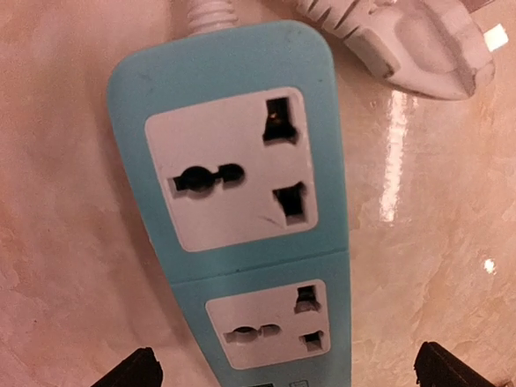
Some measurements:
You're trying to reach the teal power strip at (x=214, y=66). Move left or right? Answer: left
